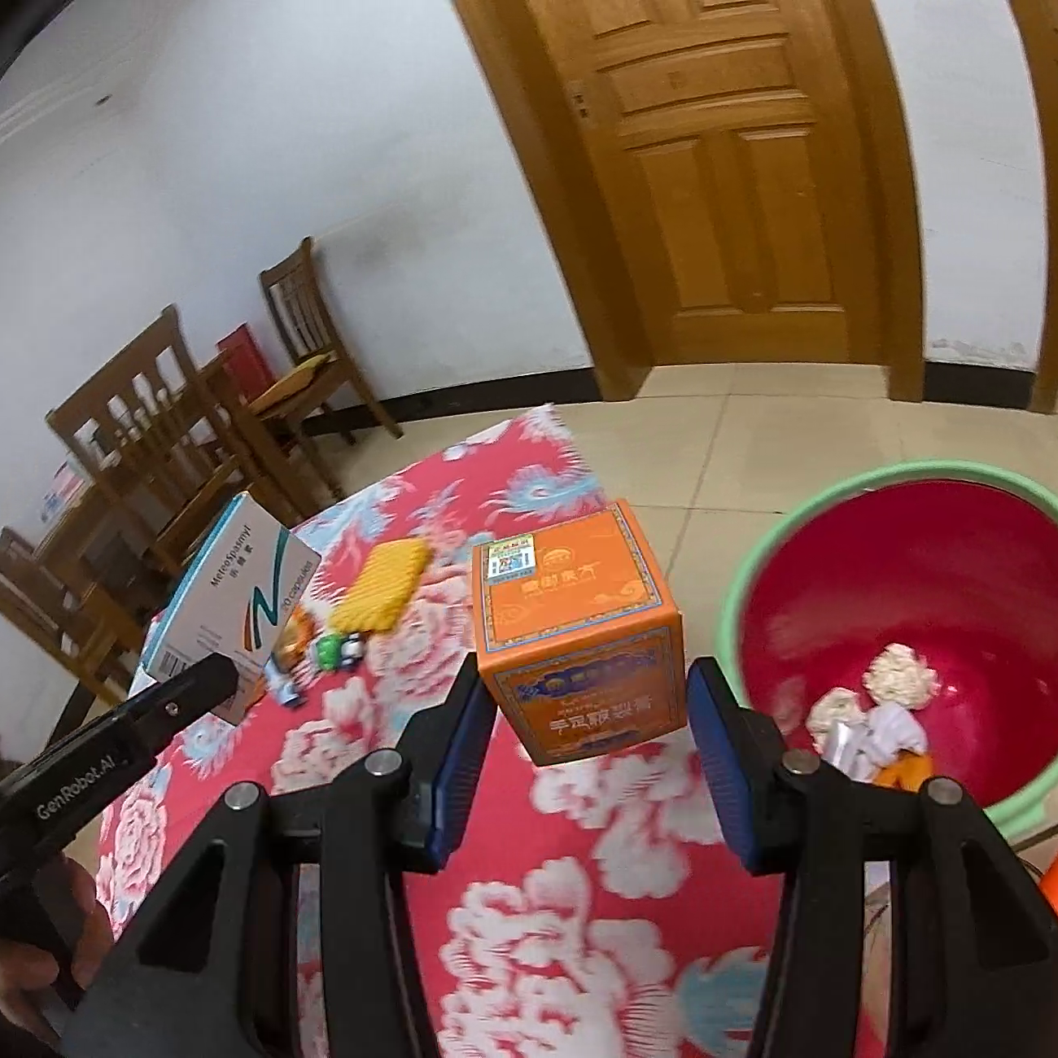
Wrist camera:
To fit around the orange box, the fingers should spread 0.042 m.
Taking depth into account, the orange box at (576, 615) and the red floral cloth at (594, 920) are 0.150 m apart.
